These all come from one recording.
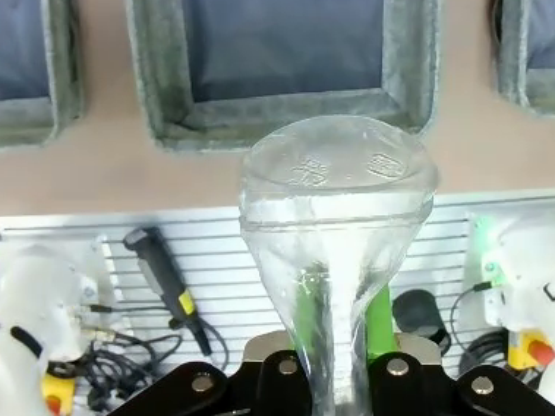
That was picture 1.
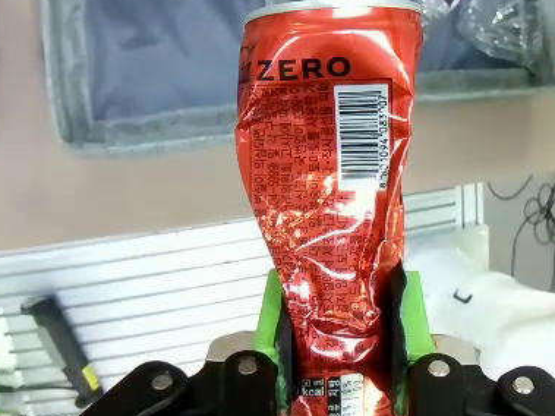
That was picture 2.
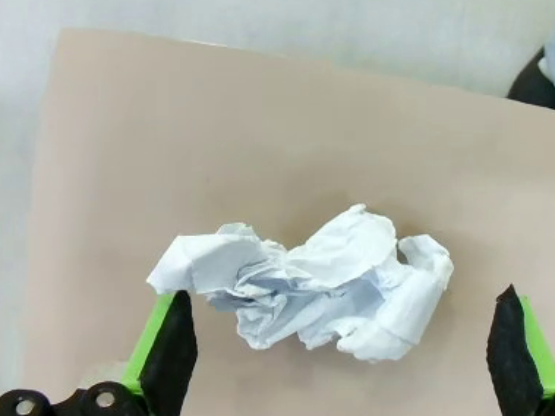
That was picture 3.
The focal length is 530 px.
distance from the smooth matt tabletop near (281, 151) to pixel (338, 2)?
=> About 914 mm.
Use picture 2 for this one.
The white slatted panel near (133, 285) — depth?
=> About 753 mm.
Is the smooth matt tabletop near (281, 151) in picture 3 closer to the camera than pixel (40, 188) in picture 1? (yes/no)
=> Yes.
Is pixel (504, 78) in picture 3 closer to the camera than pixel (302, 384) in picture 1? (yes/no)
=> No.
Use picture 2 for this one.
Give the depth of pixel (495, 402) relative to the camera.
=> About 98 mm.
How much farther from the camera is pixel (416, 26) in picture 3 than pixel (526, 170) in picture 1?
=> 376 mm.
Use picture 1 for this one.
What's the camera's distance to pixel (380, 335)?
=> About 121 mm.
